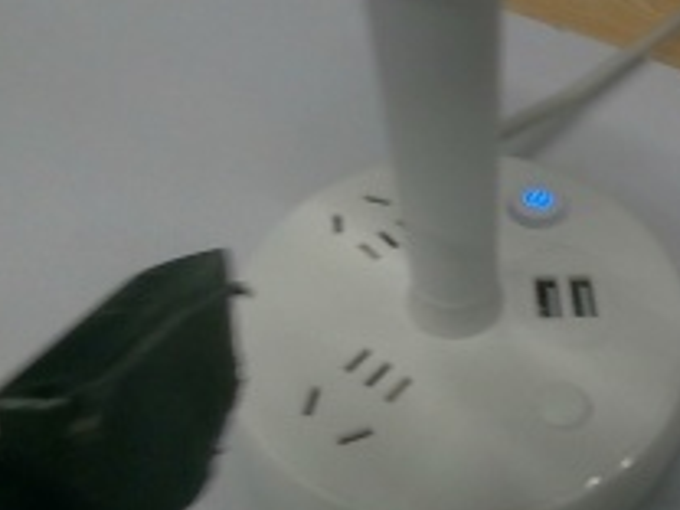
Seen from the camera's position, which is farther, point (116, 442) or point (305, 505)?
point (305, 505)

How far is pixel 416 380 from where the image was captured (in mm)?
160

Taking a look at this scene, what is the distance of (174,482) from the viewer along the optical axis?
7.9 centimetres

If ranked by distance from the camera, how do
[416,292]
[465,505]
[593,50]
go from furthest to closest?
1. [593,50]
2. [416,292]
3. [465,505]

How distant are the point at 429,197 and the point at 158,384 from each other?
7.7 centimetres

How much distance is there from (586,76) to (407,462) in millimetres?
189

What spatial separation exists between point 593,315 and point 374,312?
5.3 centimetres

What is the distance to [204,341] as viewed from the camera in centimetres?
8.5

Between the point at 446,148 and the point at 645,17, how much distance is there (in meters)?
0.271

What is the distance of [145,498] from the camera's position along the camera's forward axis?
2.89 inches

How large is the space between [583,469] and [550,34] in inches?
8.69

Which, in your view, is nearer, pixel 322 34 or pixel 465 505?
pixel 465 505

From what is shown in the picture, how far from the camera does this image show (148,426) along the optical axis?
7.4cm

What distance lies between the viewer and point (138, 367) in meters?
0.072

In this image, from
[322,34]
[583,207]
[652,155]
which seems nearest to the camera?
[583,207]

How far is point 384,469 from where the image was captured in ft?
0.485

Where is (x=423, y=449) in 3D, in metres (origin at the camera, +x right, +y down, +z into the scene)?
(0.018, 0.041, 0.149)

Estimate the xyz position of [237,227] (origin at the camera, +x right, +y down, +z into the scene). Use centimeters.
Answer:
(-3.3, -0.9, 24.6)

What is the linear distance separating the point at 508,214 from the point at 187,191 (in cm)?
12.3

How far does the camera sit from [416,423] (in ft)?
0.503

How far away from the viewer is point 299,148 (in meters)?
0.271

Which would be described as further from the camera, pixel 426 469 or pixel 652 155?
pixel 652 155

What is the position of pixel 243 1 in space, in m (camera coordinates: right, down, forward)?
(-0.045, -0.122, 0.352)
